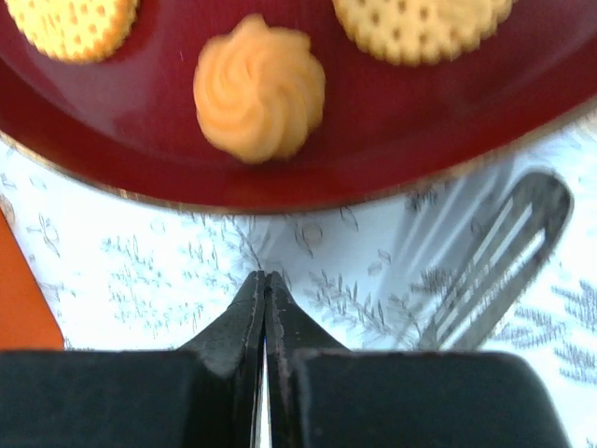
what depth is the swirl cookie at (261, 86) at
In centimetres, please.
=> around 11.7 centimeters
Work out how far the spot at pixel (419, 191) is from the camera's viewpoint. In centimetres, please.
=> around 13.1 centimeters
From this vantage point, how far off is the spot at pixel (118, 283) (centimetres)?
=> around 16.9 centimeters
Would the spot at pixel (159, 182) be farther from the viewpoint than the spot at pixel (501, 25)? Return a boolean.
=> true
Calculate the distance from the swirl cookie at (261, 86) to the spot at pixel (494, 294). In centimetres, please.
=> around 9.9 centimeters
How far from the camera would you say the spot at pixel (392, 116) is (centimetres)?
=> around 12.2 centimeters
